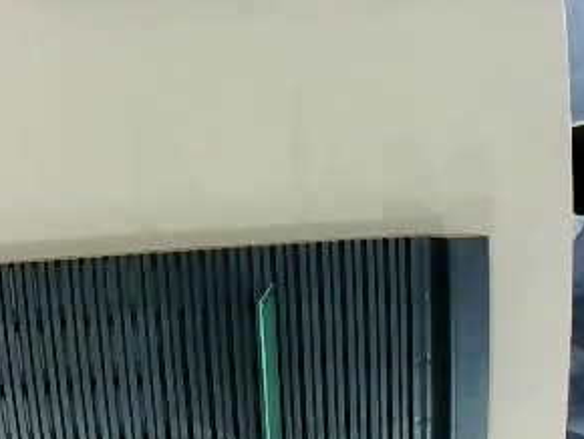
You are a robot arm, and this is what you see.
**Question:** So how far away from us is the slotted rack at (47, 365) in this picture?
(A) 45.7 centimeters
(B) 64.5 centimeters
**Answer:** (A)

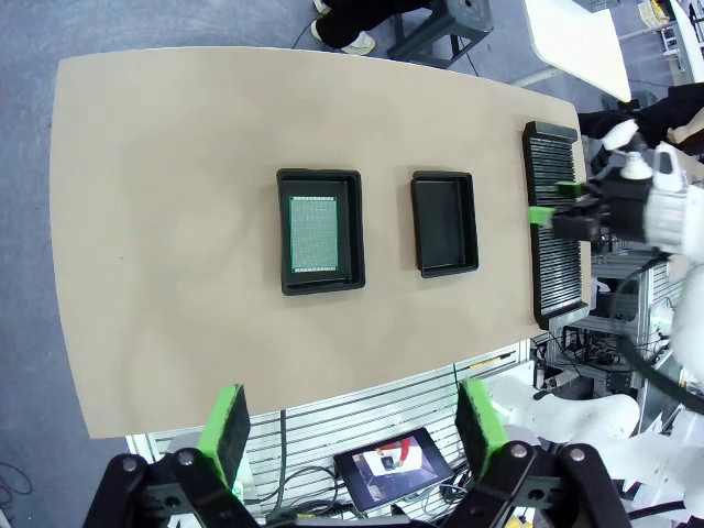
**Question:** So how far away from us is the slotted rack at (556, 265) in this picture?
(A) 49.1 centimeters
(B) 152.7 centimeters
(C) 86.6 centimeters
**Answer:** (C)

